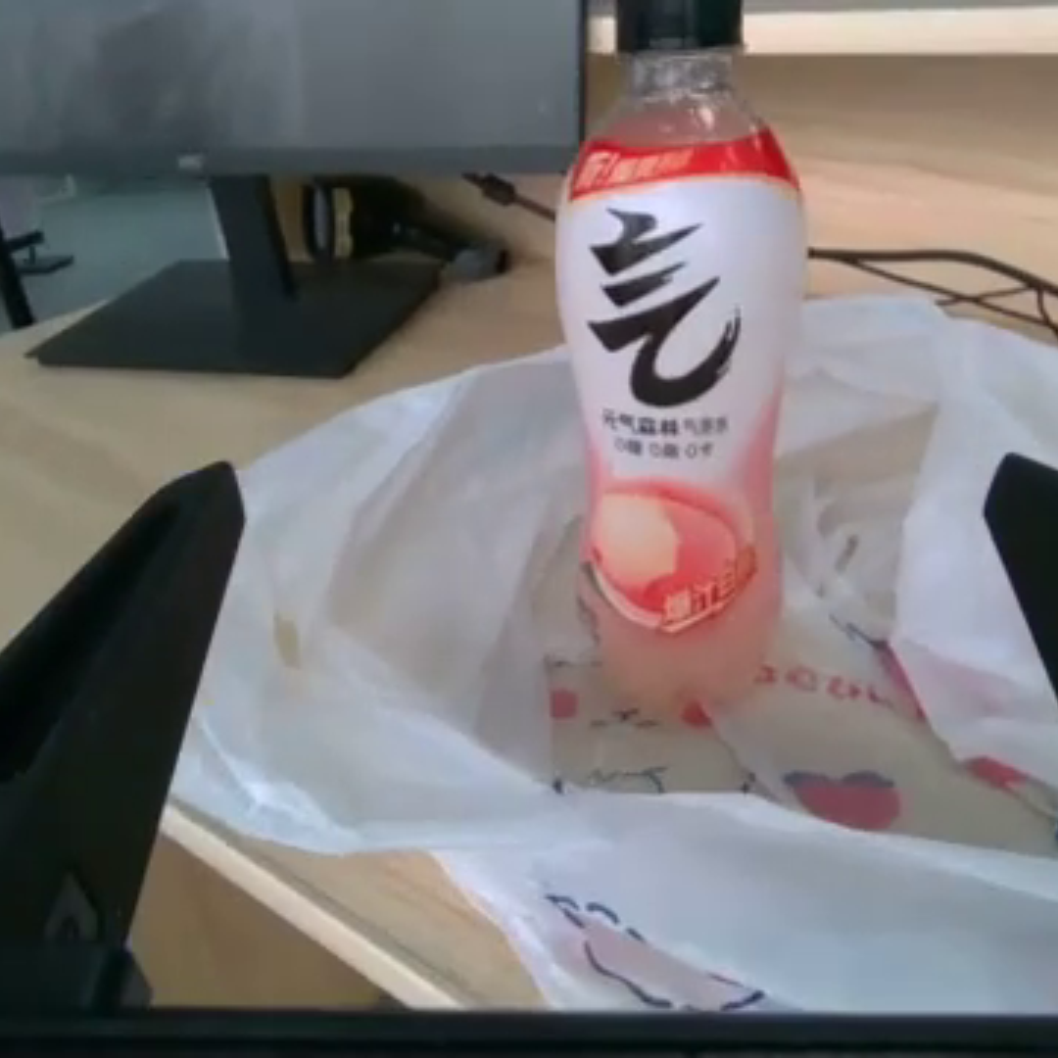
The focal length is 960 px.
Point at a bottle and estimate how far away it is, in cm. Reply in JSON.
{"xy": [683, 201], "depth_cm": 21.3}
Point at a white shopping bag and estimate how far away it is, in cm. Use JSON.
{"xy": [747, 871], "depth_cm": 18.9}
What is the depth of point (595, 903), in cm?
19.2
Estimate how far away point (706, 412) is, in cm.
23.9
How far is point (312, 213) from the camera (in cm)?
75.0
